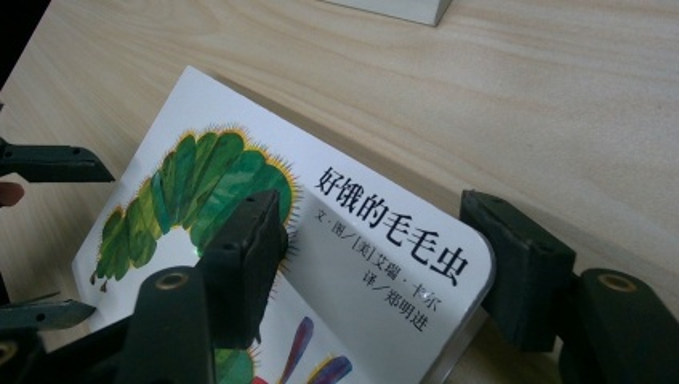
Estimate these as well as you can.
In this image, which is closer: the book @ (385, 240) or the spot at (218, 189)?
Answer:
book @ (385, 240)
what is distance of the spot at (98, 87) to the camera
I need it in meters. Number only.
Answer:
0.264
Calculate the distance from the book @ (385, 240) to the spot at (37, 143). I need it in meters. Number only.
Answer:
0.342
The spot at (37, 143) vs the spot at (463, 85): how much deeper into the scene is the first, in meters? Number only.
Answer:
0.169
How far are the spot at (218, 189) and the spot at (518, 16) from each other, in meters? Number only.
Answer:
0.135
